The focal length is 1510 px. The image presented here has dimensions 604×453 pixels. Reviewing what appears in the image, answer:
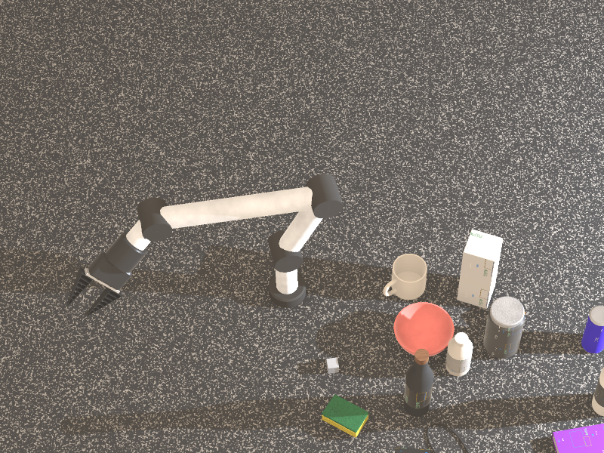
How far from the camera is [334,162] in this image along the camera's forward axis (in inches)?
148.33

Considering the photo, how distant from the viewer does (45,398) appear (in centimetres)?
341.4

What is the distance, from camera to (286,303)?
3.513 metres

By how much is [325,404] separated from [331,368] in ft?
0.271

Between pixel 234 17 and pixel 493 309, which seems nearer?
pixel 493 309

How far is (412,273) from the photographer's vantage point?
357.7 cm

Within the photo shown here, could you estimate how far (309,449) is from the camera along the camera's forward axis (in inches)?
131.17

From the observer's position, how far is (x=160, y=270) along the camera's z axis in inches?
141.68

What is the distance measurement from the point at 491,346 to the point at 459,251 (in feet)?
0.959

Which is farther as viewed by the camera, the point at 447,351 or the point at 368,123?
the point at 368,123

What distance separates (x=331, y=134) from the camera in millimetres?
3816

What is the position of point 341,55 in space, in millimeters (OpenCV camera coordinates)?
(104, -449, 3961)

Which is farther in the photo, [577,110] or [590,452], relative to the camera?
[577,110]

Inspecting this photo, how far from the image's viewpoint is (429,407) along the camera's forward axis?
3365mm

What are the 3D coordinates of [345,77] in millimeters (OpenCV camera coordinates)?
(113, -387, 3920)

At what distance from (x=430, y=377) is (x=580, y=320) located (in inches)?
18.01

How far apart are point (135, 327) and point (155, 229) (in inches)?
12.43

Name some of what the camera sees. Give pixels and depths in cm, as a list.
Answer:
- bottle (459, 355): 335.2 cm
- can (594, 331): 336.9 cm
